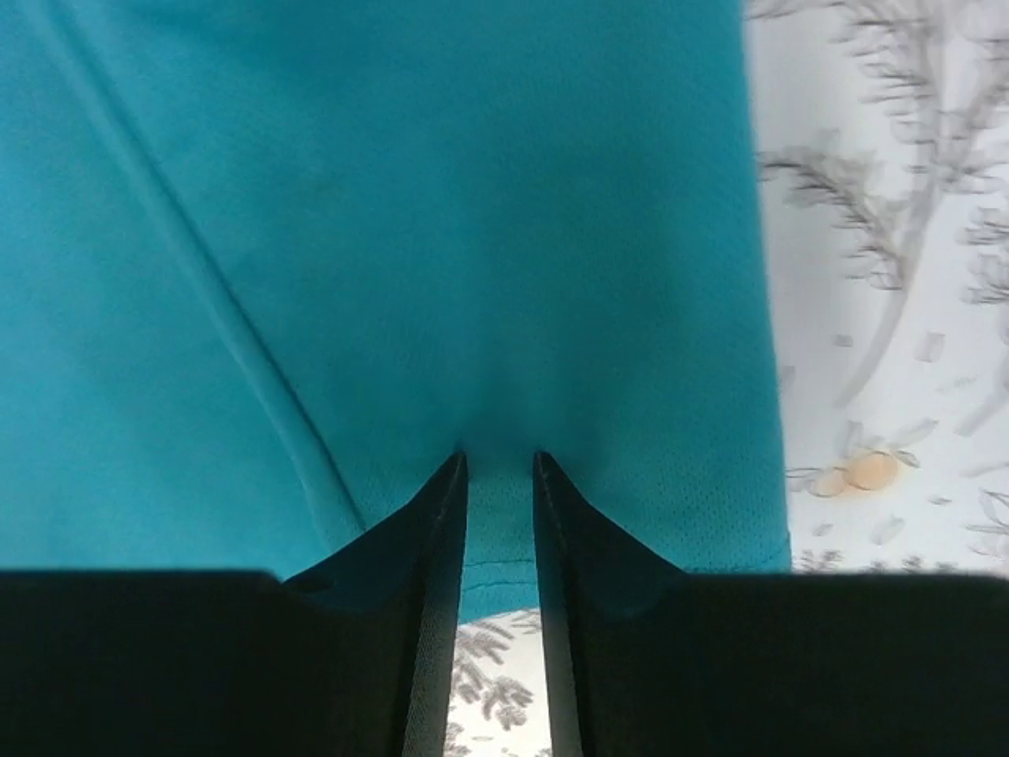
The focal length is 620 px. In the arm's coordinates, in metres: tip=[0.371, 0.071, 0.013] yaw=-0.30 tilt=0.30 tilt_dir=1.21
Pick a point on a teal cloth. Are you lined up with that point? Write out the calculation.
Teal cloth: pixel (327, 245)
Going straight down, the gripper lands at: (499, 463)
Error right in the image: about -0.034 m
Error up in the image: about 0.053 m
Image right, in the arm's axes = (cos(yaw), sin(yaw)) = (cos(-0.30), sin(-0.30)) = (0.955, -0.296)
Image up, in the arm's axes = (-sin(yaw), cos(yaw)) = (0.296, 0.955)
Move = error right * image right + error up * image up = -0.034 * (0.955, -0.296) + 0.053 * (0.296, 0.955) = (-0.017, 0.061) m
Target = tip + move = (0.371, 0.071) + (-0.017, 0.061) = (0.354, 0.132) m
Distance to move = sqrt((-0.017)^2 + 0.061^2) = 0.063 m
Lined up (within 0.02 m)? 0.063 >= 0.02, so no
